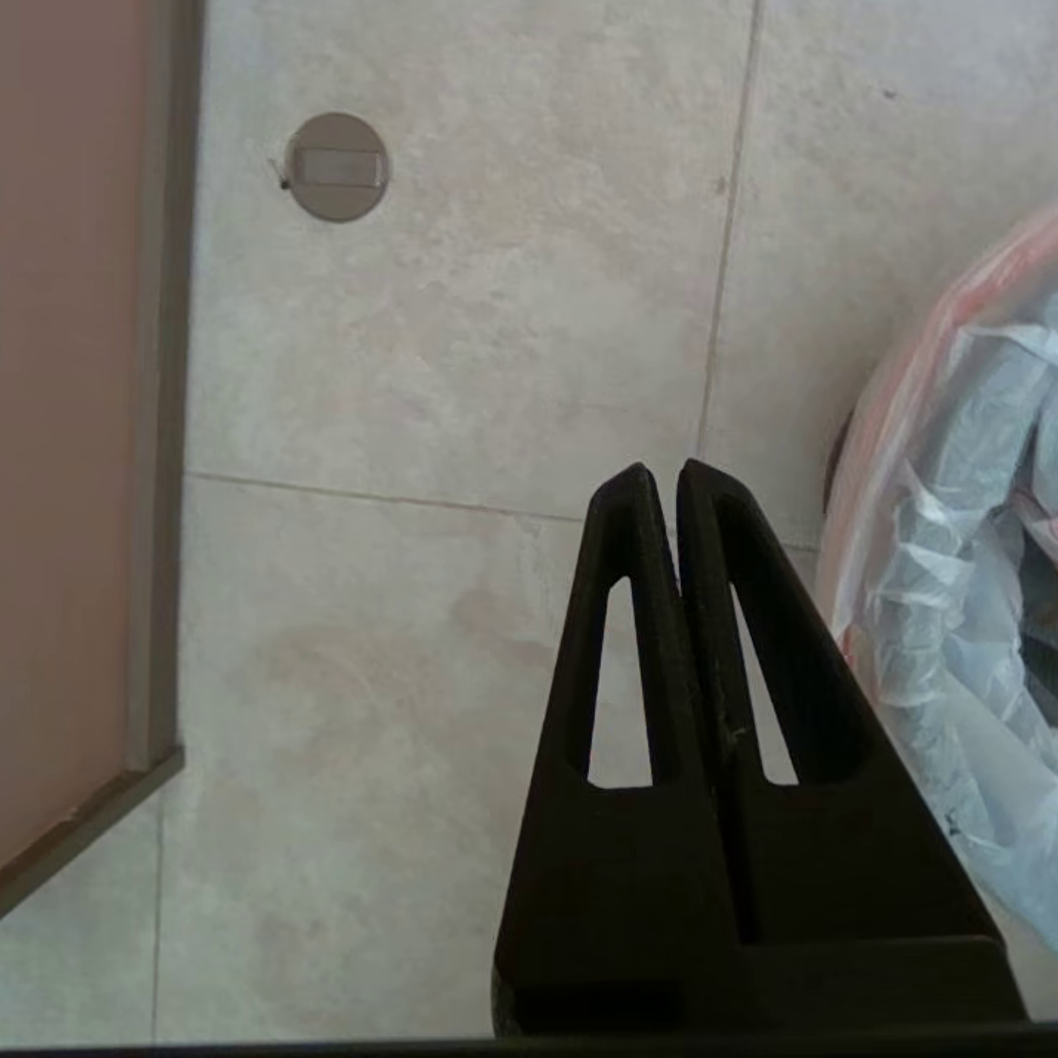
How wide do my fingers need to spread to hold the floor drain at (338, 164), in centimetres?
Approximately 6.1 cm

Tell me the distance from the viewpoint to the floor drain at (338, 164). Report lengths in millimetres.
Approximately 547 mm

